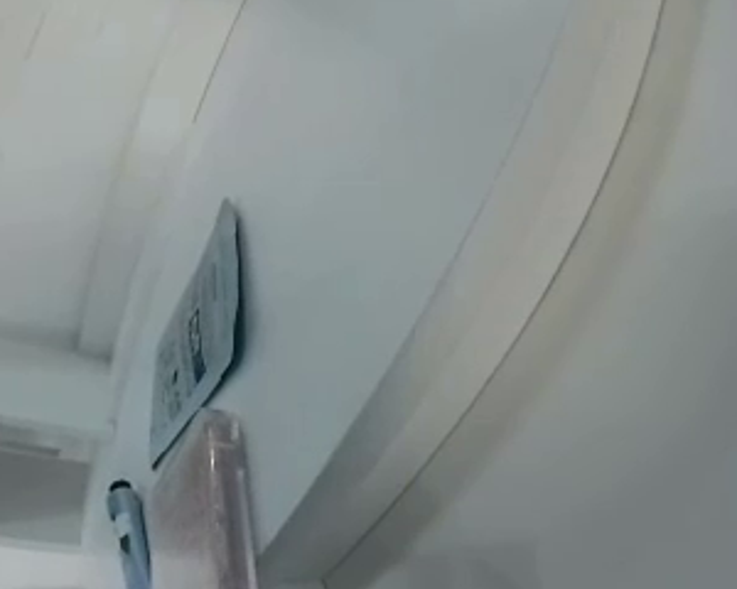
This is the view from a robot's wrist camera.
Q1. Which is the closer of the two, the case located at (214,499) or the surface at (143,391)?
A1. the case located at (214,499)

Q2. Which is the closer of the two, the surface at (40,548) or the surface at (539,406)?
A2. the surface at (539,406)

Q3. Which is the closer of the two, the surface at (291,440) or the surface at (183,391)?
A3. the surface at (291,440)

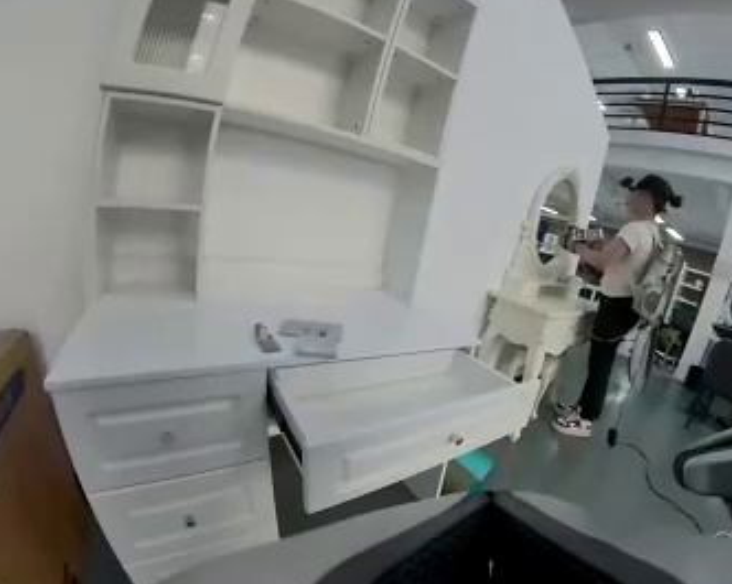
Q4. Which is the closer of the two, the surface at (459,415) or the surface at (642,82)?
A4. the surface at (459,415)

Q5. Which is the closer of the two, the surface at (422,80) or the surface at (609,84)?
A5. the surface at (422,80)

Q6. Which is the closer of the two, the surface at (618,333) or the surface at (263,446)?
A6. the surface at (263,446)

